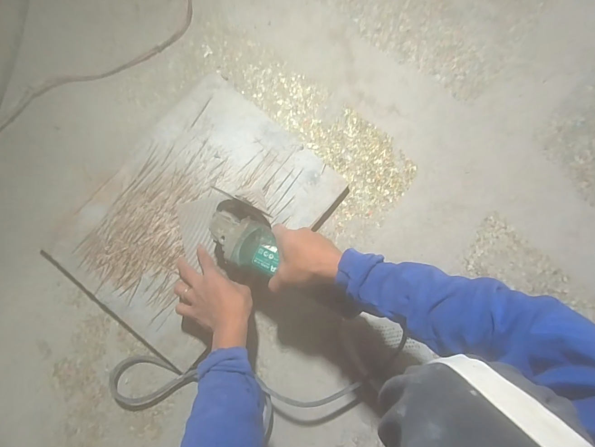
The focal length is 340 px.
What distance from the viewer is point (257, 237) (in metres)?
0.486

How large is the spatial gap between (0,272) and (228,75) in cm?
53.7

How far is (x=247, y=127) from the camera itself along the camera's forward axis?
0.613 m

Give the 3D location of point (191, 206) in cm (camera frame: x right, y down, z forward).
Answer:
(-18.0, -3.0, 57.9)

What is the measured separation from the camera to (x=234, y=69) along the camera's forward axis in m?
0.659

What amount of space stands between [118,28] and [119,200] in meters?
0.342

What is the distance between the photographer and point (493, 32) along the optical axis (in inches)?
26.88

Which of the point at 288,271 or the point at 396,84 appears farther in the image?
the point at 396,84

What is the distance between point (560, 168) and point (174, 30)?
0.792 meters

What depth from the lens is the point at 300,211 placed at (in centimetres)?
59.1

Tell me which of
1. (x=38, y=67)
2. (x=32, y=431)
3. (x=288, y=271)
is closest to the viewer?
(x=288, y=271)

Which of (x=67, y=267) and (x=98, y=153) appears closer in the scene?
(x=67, y=267)

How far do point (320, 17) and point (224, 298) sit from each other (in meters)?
0.573

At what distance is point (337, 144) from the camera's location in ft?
2.098

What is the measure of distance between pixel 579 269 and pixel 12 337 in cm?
99.5

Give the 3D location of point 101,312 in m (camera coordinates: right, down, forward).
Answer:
(-0.331, 0.150, 0.573)

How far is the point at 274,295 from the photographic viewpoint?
0.578m

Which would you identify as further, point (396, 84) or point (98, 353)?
point (396, 84)

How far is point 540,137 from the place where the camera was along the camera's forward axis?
657 mm

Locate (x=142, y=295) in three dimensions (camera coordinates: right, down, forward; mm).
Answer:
(-254, 118, 556)

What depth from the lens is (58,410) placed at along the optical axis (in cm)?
54.2

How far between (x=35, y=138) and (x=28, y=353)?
1.226 ft

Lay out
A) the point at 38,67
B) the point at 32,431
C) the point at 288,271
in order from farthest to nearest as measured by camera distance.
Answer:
the point at 38,67, the point at 32,431, the point at 288,271
